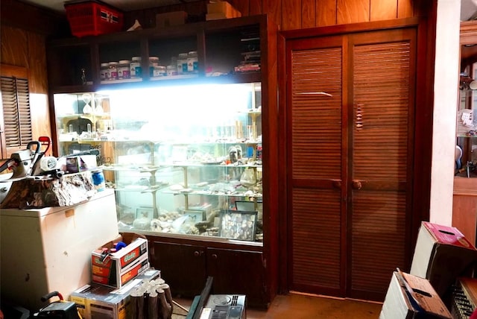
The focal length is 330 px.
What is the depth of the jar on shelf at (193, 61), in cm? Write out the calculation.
Edges: (192, 51), (192, 72)
Real span ≈ 16.9 cm
Span in pixels = 72 - 51 = 21 px
Distance = focal length · real span / span in pixels = 330 · 16.9 / 21 = 265.6 cm
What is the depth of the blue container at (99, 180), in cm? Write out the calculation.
Edges: (96, 170), (101, 191)
Real span ≈ 14.0 cm
Span in pixels = √((101 - 96)² + (191 - 170)²) = 22 px
Distance = focal length · real span / span in pixels = 330 · 14.0 / 22 = 210.0 cm
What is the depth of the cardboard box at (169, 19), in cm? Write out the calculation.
Edges: (155, 20), (187, 16)
Real span ≈ 25.7 cm
Span in pixels = √((187 - 155)² + (20 - 16)²) = 32 px
Distance = focal length · real span / span in pixels = 330 · 25.7 / 32 = 265.0 cm
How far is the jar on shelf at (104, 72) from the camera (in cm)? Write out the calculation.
Edges: (104, 62), (104, 80)
Real span ≈ 15.2 cm
Span in pixels = 80 - 62 = 18 px
Distance = focal length · real span / span in pixels = 330 · 15.2 / 18 = 278.7 cm
